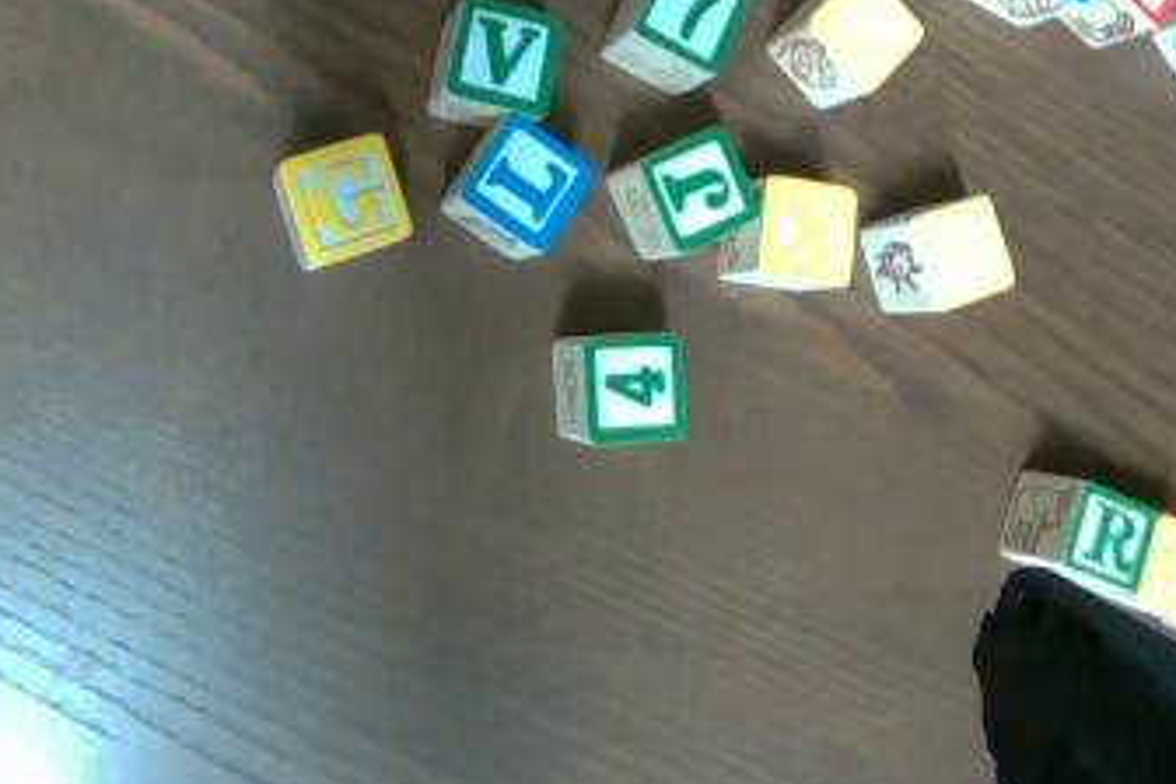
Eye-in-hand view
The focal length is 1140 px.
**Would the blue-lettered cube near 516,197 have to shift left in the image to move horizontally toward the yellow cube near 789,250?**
No.

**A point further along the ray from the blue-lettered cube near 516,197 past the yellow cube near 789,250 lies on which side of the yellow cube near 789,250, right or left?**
Right.

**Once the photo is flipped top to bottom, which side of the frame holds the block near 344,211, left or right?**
Left.

